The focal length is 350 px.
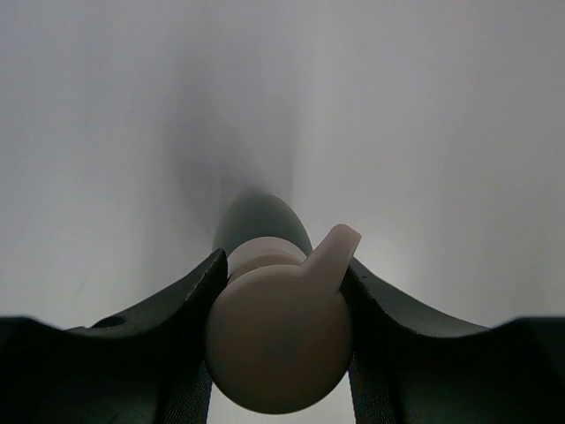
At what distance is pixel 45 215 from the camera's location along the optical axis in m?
0.29

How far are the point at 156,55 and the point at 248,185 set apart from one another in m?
0.13

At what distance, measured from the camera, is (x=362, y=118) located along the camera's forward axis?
310 millimetres

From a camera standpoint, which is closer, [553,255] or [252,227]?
[252,227]

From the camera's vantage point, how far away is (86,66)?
0.28m

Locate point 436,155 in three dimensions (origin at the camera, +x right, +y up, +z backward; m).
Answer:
(0.140, 0.056, -0.319)

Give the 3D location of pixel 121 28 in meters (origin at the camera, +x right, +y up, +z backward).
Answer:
(-0.136, 0.155, -0.284)

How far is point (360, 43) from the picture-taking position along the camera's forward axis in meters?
0.30

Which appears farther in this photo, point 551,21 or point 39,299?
point 551,21

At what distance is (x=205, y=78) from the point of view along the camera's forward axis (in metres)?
0.29

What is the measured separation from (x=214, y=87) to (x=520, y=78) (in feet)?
0.93

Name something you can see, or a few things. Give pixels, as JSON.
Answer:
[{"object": "cream cap", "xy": [278, 340]}]

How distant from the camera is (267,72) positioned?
0.30m

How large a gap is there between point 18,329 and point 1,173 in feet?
1.08

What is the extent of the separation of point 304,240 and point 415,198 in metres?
0.11

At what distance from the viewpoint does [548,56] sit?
32.1cm

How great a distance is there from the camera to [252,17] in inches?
11.55
